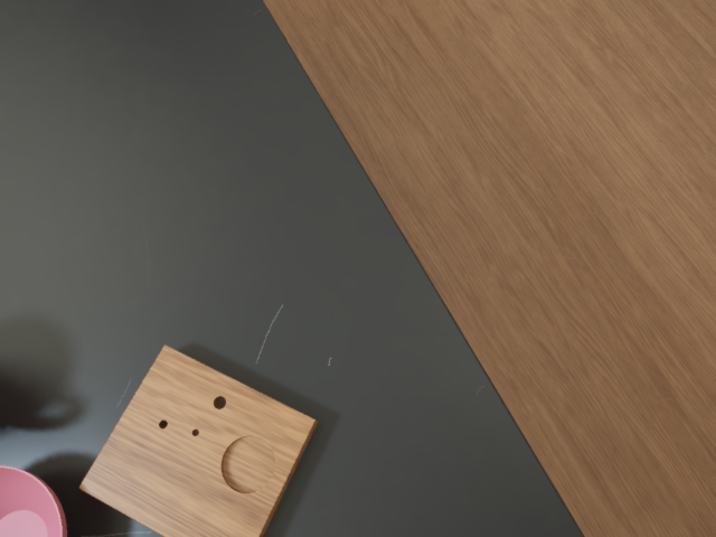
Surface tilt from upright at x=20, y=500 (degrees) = 51 degrees
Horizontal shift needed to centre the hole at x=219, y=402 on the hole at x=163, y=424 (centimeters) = 4 centimeters
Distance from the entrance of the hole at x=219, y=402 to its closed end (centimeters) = 1 centimeter
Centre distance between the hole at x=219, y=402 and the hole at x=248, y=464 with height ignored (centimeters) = 4 centimeters
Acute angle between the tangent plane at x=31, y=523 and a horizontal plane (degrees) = 0 degrees
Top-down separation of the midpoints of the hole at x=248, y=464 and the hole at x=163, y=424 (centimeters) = 6 centimeters
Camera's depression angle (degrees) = 70 degrees
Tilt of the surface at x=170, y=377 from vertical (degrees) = 90 degrees
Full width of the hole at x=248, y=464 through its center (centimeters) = 3 centimeters
